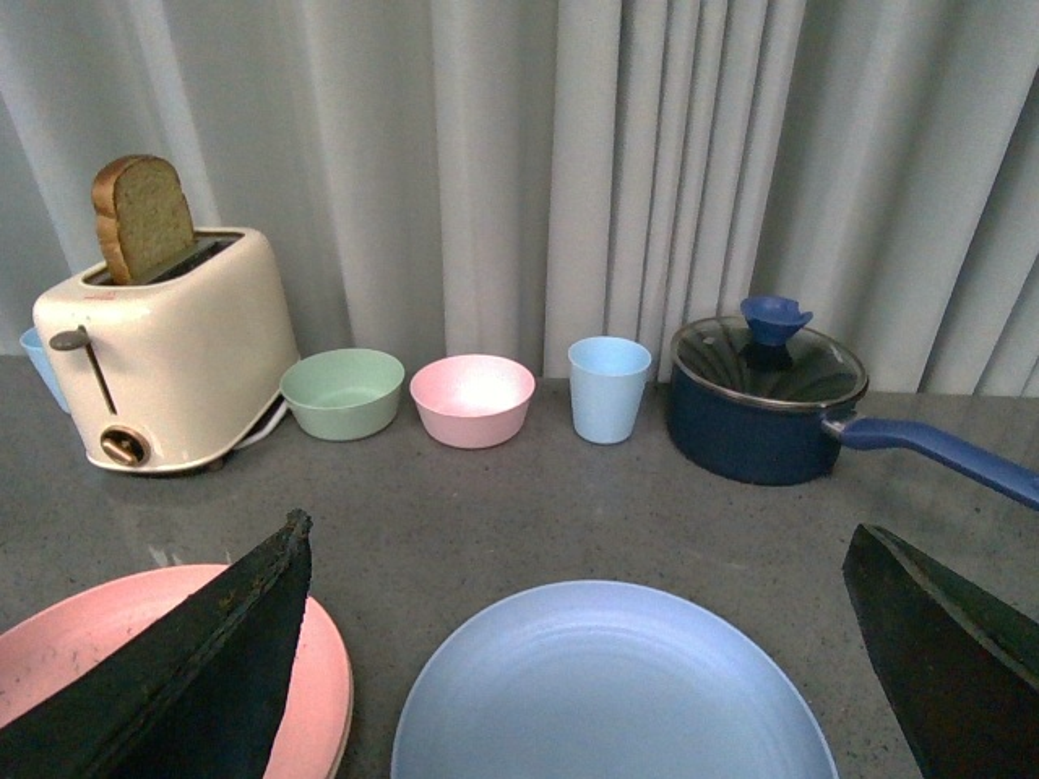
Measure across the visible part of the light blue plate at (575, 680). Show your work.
True span ≈ 20.8 cm
Opposite edges: (418, 680), (788, 680)
Span in pixels = 788 − 418 = 370 px
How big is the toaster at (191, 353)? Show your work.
True span ≈ 21.5 cm
Opposite edges: (67, 397), (289, 319)
Span in pixels = √((289 − 67)² + (397 − 319)²) = 235 px
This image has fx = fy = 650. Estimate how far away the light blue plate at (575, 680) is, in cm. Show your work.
Depth = focal length × true span ÷ span in pixels = 650 × 20.8 ÷ 370 = 36.5 cm
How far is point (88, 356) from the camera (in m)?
0.485
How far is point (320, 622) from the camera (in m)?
0.389
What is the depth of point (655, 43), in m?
0.537
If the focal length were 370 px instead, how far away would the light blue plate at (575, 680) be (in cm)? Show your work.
Depth = focal length × true span ÷ span in pixels = 370 × 20.8 ÷ 370 = 20.8 cm
